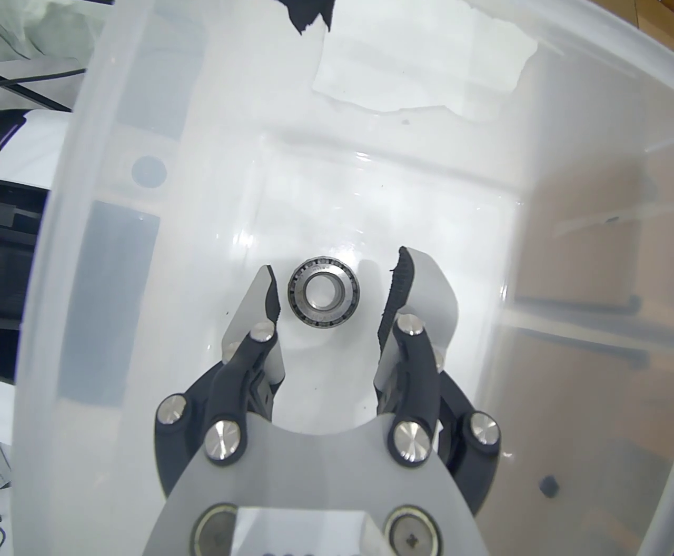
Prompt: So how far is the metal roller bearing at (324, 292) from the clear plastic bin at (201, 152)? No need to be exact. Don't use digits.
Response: Eleven centimetres

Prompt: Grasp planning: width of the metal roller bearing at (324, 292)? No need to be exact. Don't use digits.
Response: Four centimetres

